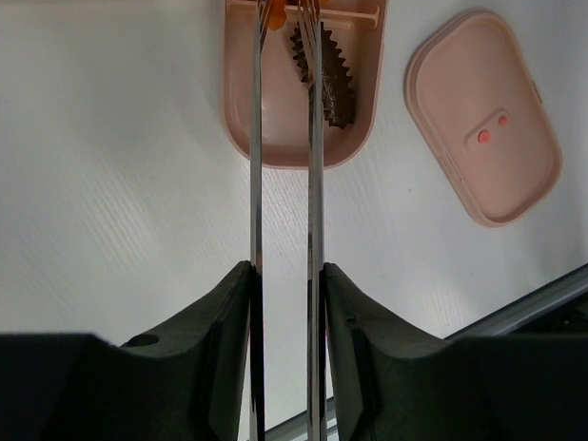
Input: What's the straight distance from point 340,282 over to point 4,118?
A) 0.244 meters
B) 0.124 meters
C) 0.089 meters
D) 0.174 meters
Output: A) 0.244 meters
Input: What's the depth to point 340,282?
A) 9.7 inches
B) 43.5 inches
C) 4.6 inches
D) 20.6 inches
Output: C) 4.6 inches
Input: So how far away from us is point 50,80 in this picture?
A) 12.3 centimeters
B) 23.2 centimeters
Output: B) 23.2 centimeters
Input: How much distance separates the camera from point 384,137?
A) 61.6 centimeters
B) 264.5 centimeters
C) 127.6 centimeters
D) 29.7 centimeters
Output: D) 29.7 centimeters
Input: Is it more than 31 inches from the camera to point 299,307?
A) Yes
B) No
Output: B) No
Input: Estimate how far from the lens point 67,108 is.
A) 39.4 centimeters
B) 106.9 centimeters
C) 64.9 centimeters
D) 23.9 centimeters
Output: D) 23.9 centimeters
